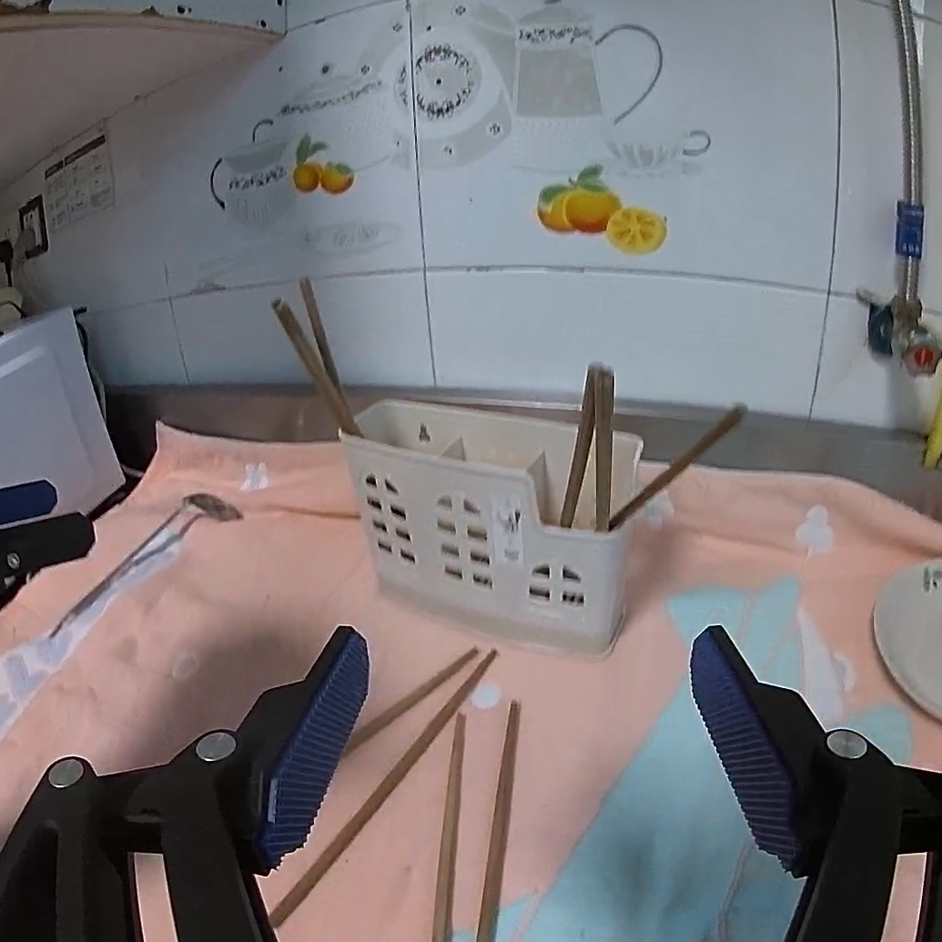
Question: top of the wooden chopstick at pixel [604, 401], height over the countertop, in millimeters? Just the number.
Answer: 219

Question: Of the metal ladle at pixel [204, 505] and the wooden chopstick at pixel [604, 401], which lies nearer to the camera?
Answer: wooden chopstick

